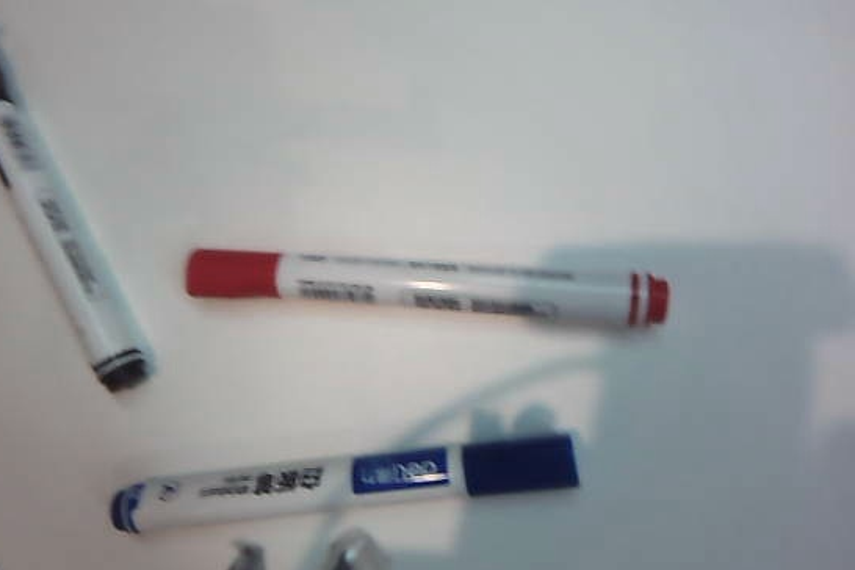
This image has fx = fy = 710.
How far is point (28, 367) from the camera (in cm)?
25.2
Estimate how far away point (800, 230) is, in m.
0.20
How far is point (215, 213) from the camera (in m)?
0.24
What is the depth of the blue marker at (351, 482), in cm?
21.9
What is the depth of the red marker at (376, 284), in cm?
21.2
